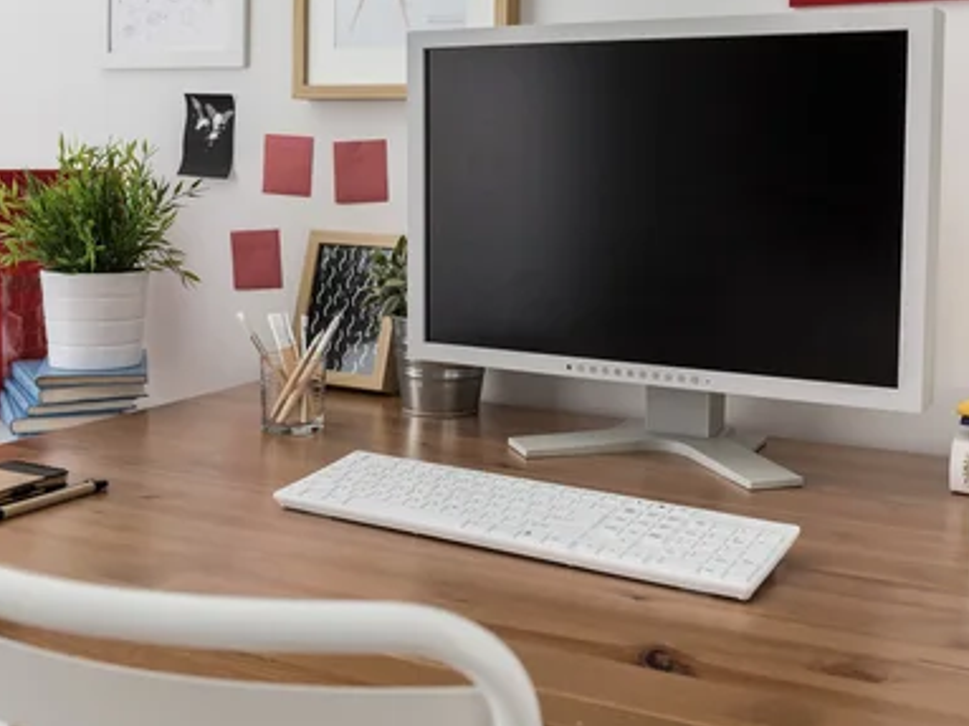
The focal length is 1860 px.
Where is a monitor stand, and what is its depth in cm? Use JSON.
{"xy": [674, 436], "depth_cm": 188.0}
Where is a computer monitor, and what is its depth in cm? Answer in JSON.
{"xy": [681, 213], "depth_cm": 181.3}
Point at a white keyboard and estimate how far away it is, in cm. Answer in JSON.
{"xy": [550, 524], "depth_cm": 158.8}
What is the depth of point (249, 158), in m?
2.305
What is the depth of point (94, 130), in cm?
243.7
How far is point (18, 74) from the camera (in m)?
2.499
